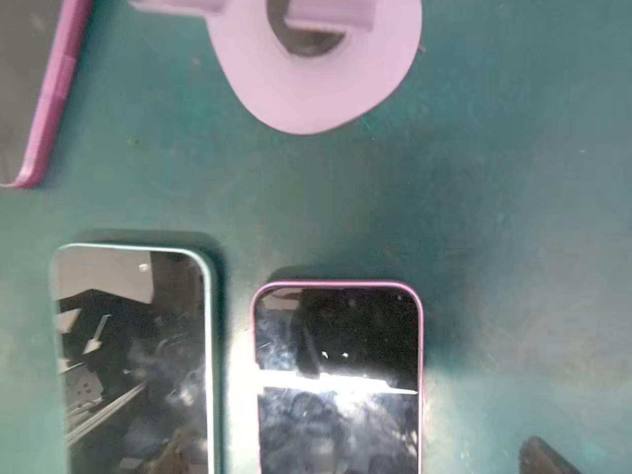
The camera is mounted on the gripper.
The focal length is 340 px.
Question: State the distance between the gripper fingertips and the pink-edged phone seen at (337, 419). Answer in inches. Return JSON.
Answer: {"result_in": 2}

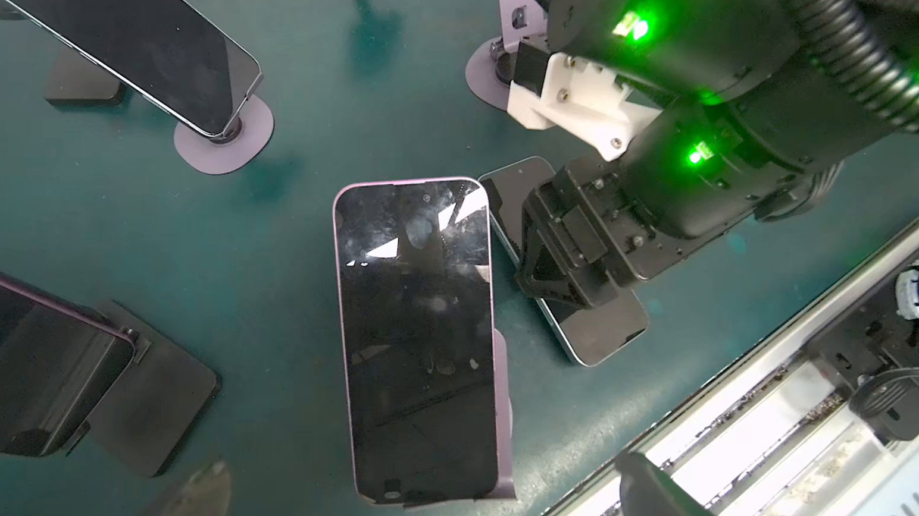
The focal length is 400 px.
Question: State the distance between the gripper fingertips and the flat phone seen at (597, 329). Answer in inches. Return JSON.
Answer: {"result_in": 9}

